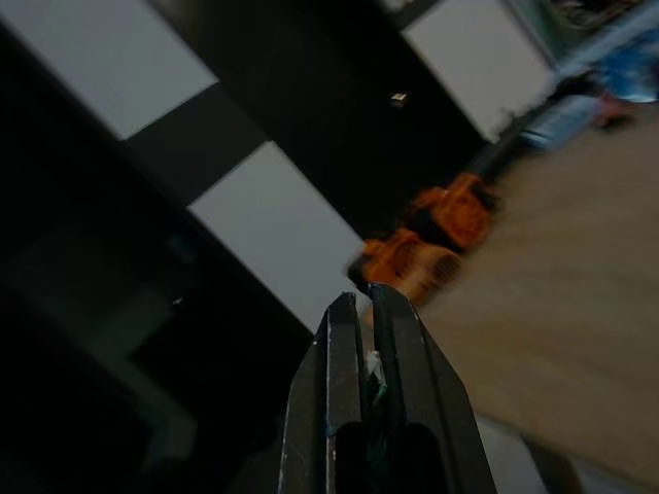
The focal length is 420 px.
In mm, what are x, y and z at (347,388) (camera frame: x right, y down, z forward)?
(3, 25, 74)

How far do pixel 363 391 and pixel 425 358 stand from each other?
1.4 centimetres

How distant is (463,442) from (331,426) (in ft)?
0.071

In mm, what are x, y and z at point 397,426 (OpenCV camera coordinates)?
(11, 30, 70)

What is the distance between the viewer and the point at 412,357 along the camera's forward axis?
80 mm

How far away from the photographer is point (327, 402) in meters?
0.071

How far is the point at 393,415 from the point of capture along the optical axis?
0.071 metres

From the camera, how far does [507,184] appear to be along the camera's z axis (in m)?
0.847

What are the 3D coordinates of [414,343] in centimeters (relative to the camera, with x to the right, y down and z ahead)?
(1.7, 1.9, 8.3)

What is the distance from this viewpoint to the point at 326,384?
7.5 cm

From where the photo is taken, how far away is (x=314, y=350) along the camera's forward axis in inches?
3.45

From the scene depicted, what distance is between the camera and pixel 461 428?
70 millimetres

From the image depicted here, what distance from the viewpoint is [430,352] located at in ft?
0.271

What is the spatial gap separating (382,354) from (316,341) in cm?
1.5

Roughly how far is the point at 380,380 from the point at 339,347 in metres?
0.010

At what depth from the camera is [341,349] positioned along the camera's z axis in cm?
8.3
